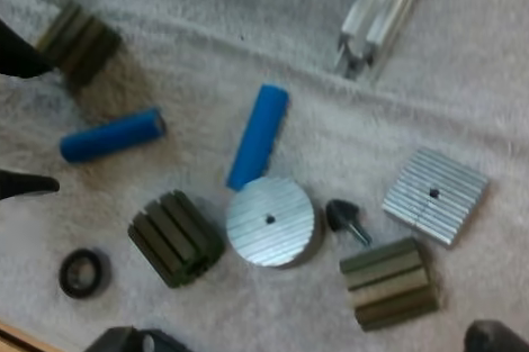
For a loop over y counting down from height-1 in top-left-origin pixel coordinates, which is reached first, the blue cylinder at (271, 104) or the round silver disc?
=> The round silver disc.
If the items were listed from top to bottom as they appear in the image, would the blue cylinder at (271, 104) come before the round silver disc?
=> Yes.
